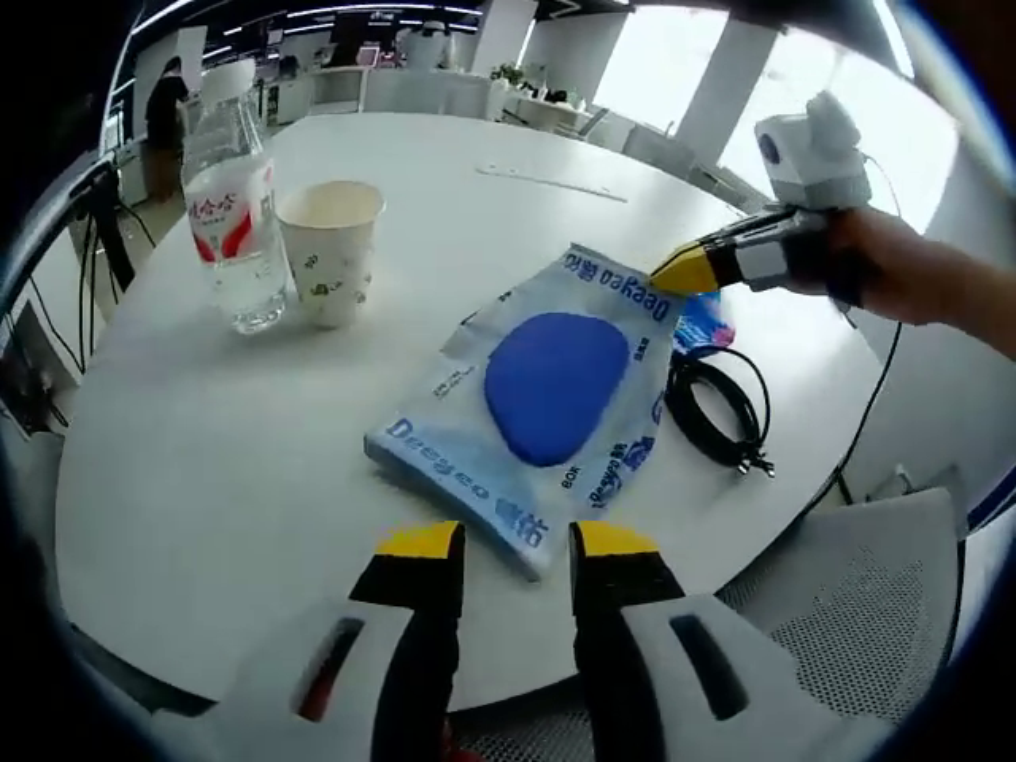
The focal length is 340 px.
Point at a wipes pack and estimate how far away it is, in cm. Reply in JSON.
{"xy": [527, 427], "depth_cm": 17.5}
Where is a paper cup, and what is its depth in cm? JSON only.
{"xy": [326, 218], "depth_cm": 17.7}
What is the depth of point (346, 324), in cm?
20.3
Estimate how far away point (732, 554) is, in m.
0.169
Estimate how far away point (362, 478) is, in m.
0.148
